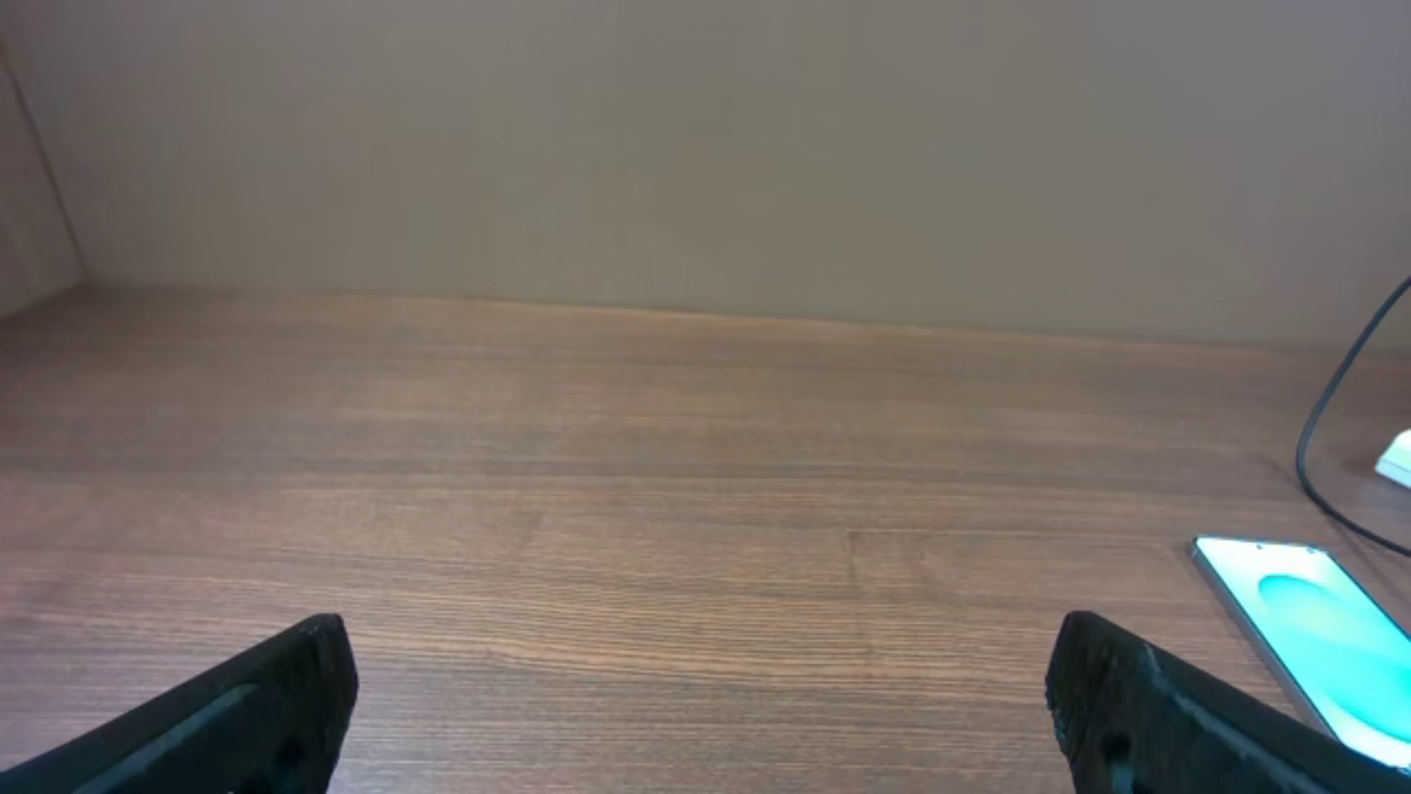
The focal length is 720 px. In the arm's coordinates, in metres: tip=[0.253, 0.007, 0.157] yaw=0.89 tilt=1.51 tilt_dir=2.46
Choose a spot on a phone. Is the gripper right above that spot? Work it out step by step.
Phone: pixel (1334, 649)
Spot straight below the gripper: below the image
Offset right in the image ≈ 0.296 m
Offset up in the image ≈ 0.160 m
Image right, in the arm's axes = (cos(yaw), sin(yaw)) = (cos(0.89), sin(0.89)) = (0.629, 0.777)
Image up, in the arm's axes = (-sin(yaw), cos(yaw)) = (-0.777, 0.629)
Move = offset right * image right + offset up * image up = 0.296 * (0.629, 0.777) + 0.160 * (-0.777, 0.629) = (0.062, 0.331) m
New position = tip + move = (0.253, 0.007) + (0.062, 0.331) = (0.315, 0.338) m
Distance to move = sqrt(0.062^2 + 0.331^2) = 0.337 m
Lined up (within 0.02 m)? 0.337 >= 0.02, so no
